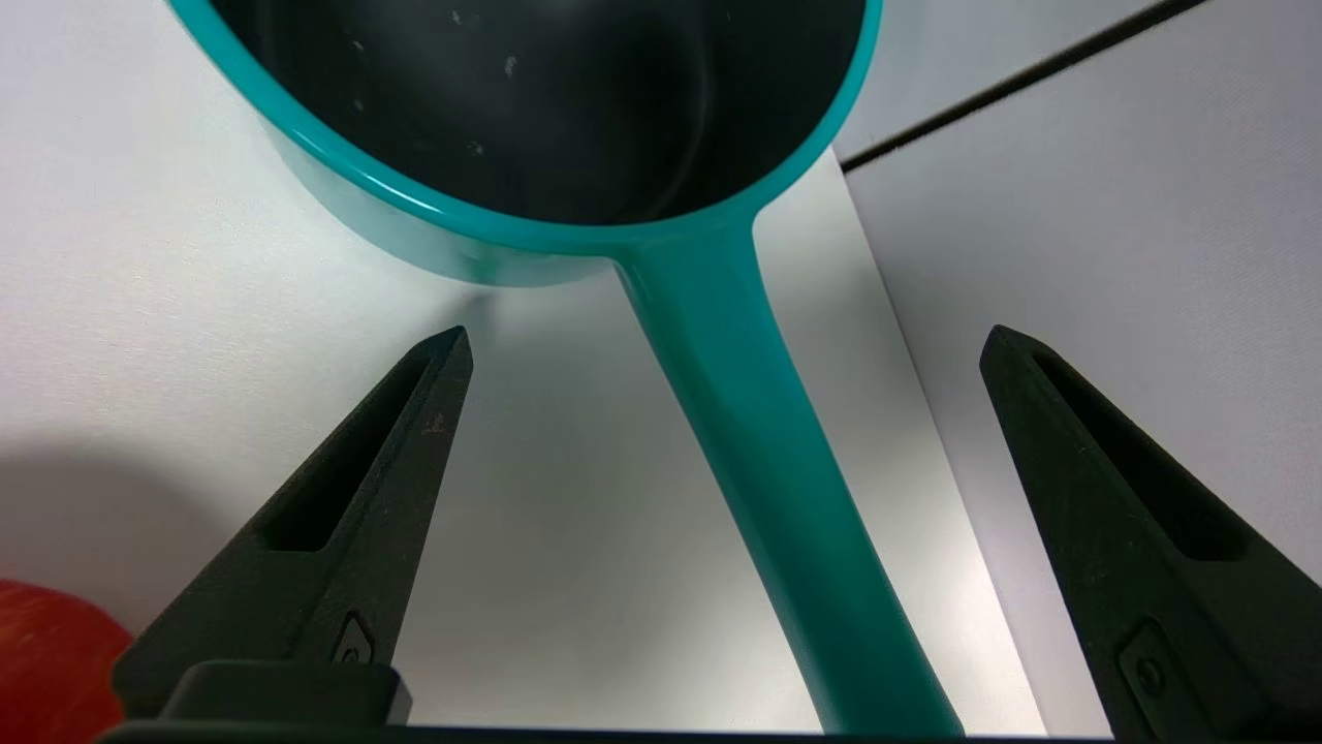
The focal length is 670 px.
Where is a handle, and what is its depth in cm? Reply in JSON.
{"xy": [695, 287], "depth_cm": 10.6}
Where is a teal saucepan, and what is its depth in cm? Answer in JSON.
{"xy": [534, 132], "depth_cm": 16.1}
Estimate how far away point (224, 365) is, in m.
0.136
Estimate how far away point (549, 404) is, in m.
0.163
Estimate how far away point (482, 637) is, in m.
0.155
